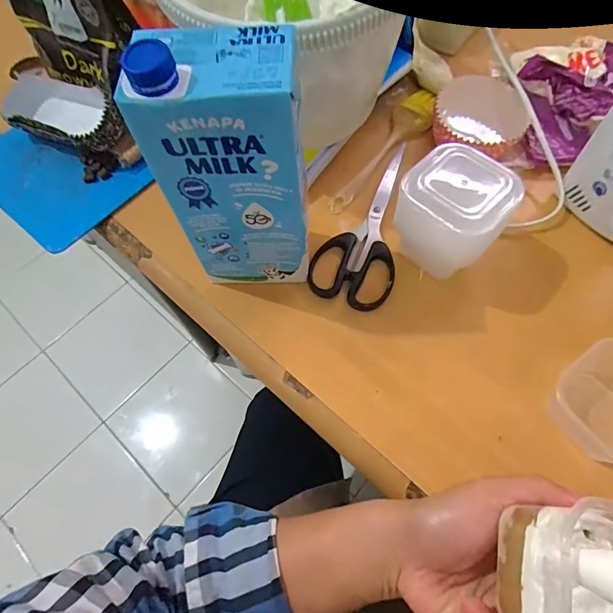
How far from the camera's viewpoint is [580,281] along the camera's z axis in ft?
1.221

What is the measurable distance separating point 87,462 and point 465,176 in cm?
113.5

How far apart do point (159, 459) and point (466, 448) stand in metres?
1.064

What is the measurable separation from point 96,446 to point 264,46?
112.6cm

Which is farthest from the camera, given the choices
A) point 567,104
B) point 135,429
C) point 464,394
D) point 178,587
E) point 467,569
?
point 135,429

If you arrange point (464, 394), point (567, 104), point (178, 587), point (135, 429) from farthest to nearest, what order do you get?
point (135, 429) → point (567, 104) → point (464, 394) → point (178, 587)

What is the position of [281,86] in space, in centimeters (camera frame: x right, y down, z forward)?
(-1.3, -11.1, 20.4)

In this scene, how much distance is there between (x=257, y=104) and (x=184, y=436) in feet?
3.758

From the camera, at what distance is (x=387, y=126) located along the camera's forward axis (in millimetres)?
456

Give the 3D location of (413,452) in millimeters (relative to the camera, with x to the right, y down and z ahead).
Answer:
(82, 112, 312)

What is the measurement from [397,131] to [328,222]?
14.2 centimetres

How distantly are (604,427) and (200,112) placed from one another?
14.16 inches

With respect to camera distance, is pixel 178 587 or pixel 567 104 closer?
pixel 178 587

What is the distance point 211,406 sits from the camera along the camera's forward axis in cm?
121.9

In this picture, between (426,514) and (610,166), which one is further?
(610,166)

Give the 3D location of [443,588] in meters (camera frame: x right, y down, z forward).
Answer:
(0.075, 0.155, 0.223)

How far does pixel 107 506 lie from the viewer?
1082 millimetres

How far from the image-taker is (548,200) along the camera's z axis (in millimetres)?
417

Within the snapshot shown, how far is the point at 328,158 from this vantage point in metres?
0.430

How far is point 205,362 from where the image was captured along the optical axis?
3.886 feet

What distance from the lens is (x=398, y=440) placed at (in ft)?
1.038

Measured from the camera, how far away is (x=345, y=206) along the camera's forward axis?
1.358ft
